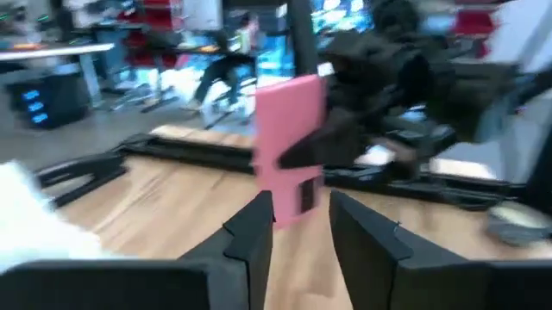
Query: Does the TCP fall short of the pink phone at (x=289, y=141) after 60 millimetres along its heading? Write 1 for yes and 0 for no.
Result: 1
